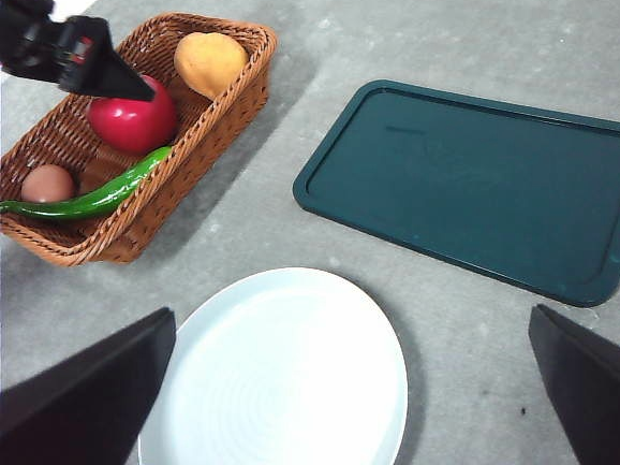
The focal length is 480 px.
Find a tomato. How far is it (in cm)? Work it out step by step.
Position in the image: (132, 121)
Edge pixels: (99, 137), (173, 100)
Size in pixels = √((173 − 99)² + (137 − 100)²) = 83 px
Actual size ≈ 7.9 cm
Distance from the camera = focal length × actual size ÷ size in pixels = 480 × 7.9 ÷ 83 = 45.7 cm
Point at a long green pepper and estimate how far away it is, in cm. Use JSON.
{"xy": [98, 197], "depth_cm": 44.2}
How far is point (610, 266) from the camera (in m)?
0.33
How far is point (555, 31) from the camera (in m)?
0.48
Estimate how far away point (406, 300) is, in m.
0.35
